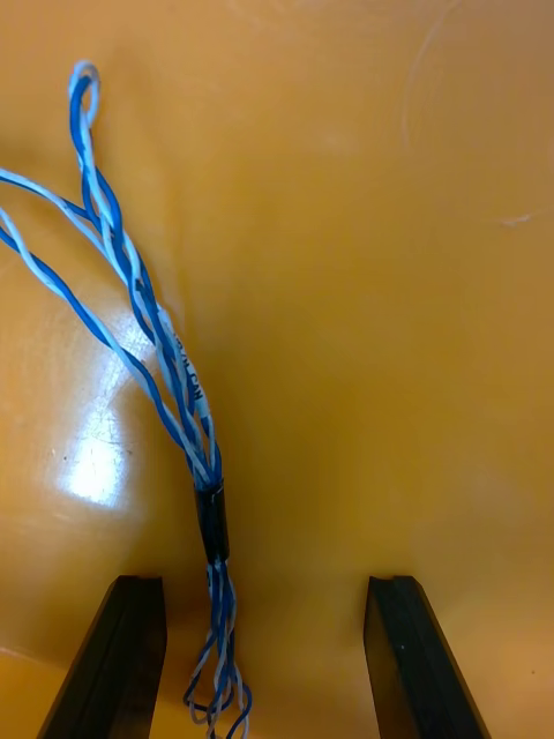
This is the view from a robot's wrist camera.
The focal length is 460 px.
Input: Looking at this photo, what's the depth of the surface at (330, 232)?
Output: Approx. 7.4 cm
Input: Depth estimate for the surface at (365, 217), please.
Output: Approx. 7.3 cm
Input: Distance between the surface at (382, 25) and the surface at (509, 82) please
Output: Approx. 2.0 cm
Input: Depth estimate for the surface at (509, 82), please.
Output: Approx. 6.5 cm
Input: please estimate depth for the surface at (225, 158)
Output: Approx. 7.1 cm
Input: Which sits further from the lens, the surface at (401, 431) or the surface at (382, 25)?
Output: The surface at (401, 431)
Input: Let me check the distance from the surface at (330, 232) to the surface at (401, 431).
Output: Approx. 3.9 cm
